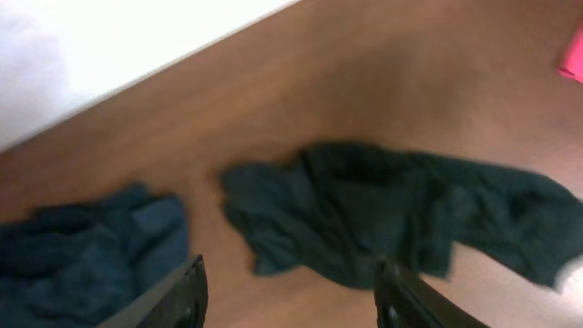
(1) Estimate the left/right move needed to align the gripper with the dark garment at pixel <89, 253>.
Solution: 259 mm left
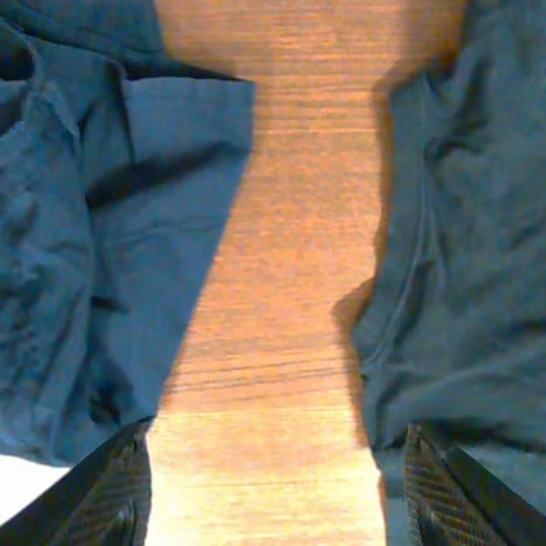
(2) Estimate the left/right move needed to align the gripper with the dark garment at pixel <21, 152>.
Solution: 119 mm left
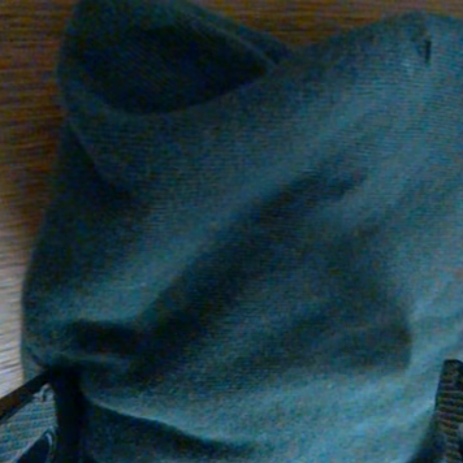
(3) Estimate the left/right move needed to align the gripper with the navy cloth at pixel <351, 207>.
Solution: 23 mm right
